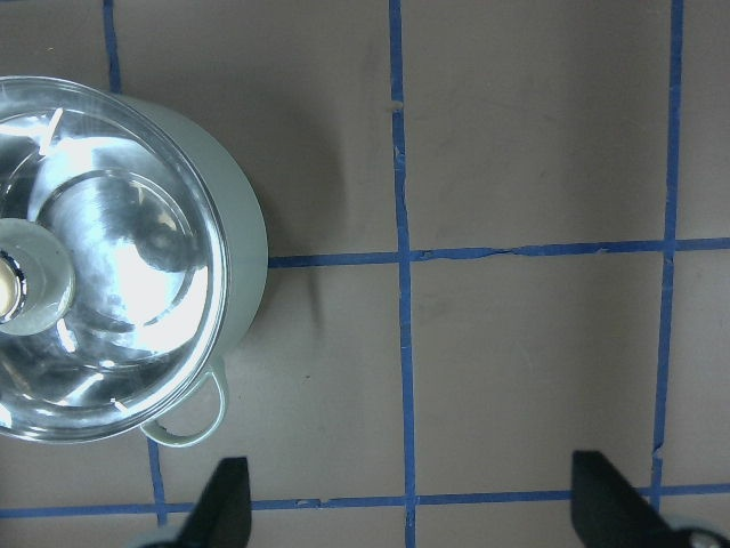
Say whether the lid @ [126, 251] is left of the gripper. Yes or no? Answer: Yes
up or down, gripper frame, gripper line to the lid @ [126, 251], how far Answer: 45mm up
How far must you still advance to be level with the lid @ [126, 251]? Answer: 282mm
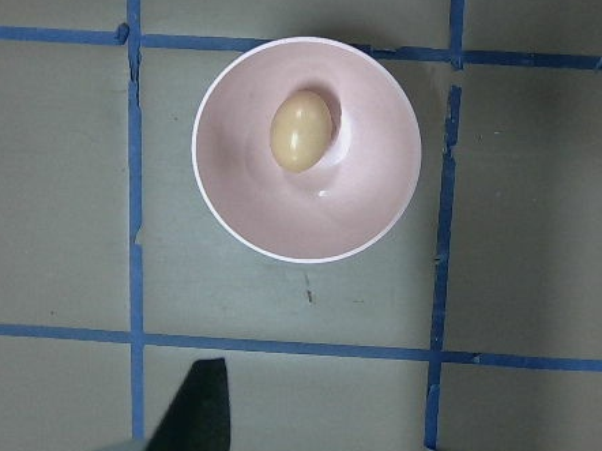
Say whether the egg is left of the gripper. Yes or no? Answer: Yes
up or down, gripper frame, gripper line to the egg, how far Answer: 37mm up
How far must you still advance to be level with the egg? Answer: 277mm
